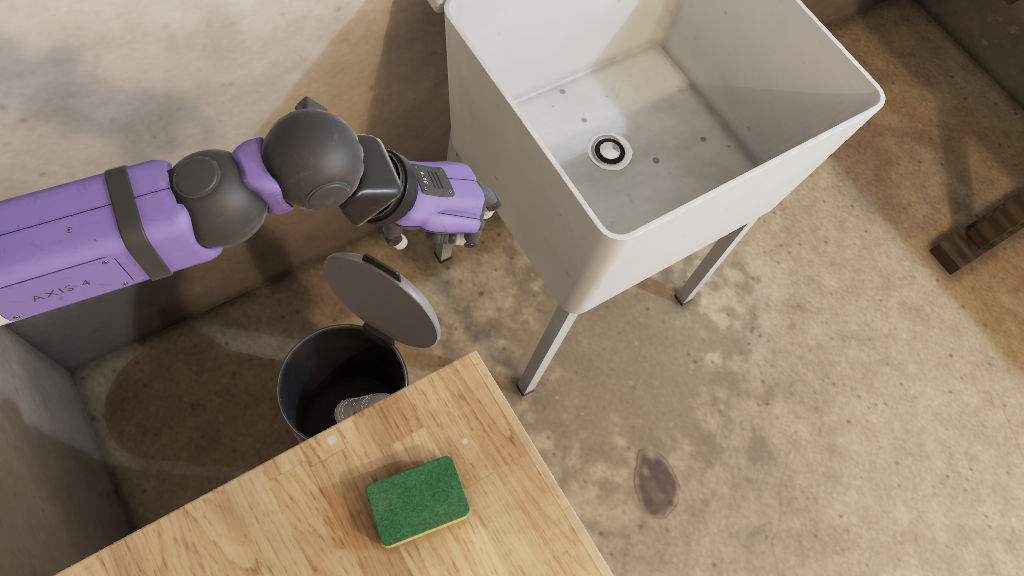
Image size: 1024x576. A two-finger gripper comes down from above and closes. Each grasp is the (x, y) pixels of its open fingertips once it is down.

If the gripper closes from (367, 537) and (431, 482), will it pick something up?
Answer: No

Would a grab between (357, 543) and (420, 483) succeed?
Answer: No

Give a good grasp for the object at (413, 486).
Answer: [[404, 464], [431, 543]]

